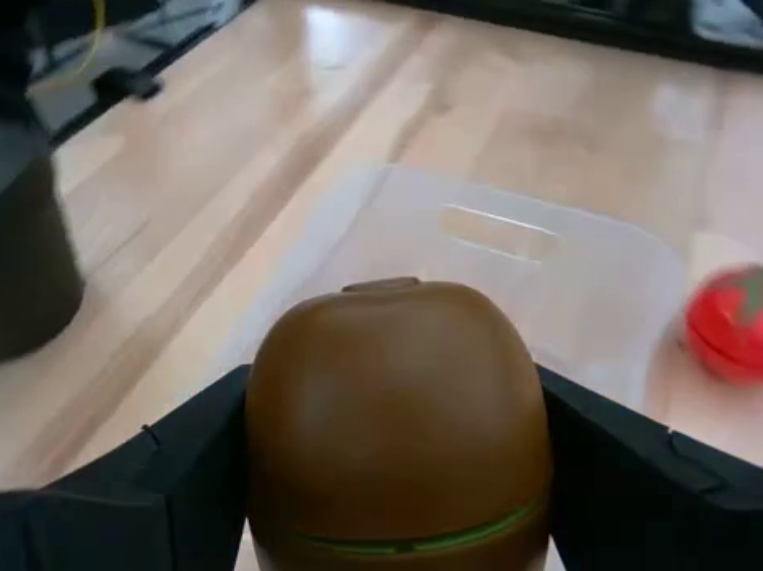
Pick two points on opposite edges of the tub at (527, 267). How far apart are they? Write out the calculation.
Actual span: about 17.8 cm
Edge pixels: (336, 246), (670, 321)
Span in the image = sqrt((670 - 336)^2 + (321 - 246)^2) = 342 px
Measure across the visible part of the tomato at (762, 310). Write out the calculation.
Actual span: about 5.0 cm
Edge pixels: (762, 265), (762, 383)
Span in the image = 383 - 265 = 118 px
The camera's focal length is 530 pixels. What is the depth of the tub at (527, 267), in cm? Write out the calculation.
Distance from the camera = focal length * actual span / span in the image = 530 * 17.8 / 342 = 27.6 cm
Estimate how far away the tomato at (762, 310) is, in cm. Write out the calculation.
Distance from the camera = focal length * actual span / span in the image = 530 * 5.0 / 118 = 22.5 cm
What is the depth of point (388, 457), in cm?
6.8
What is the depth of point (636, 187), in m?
0.32
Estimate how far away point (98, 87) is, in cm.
41.6
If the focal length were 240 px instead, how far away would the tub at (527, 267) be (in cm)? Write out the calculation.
Distance from the camera = focal length * actual span / span in the image = 240 * 17.8 / 342 = 12.5 cm
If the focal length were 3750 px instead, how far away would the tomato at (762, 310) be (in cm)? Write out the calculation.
Distance from the camera = focal length * actual span / span in the image = 3750 * 5.0 / 118 = 158.9 cm
